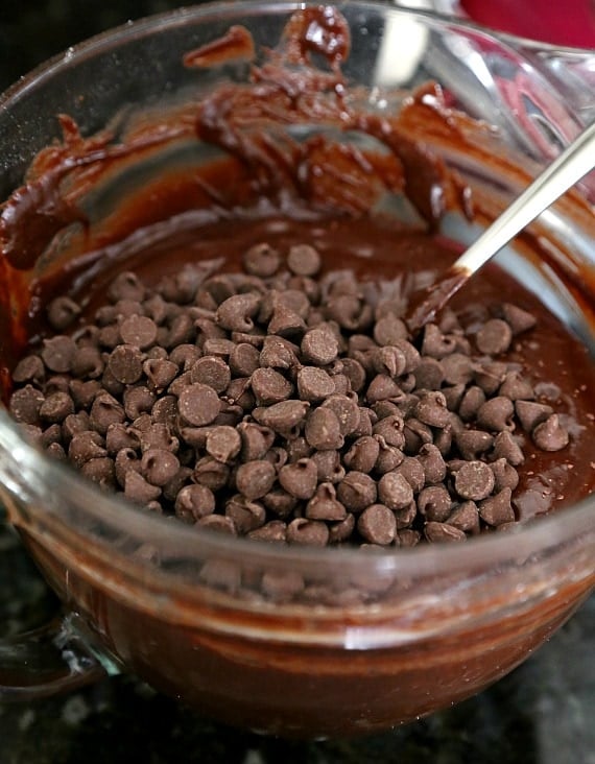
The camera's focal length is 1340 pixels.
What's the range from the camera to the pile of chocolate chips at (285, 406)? roughly 334 mm
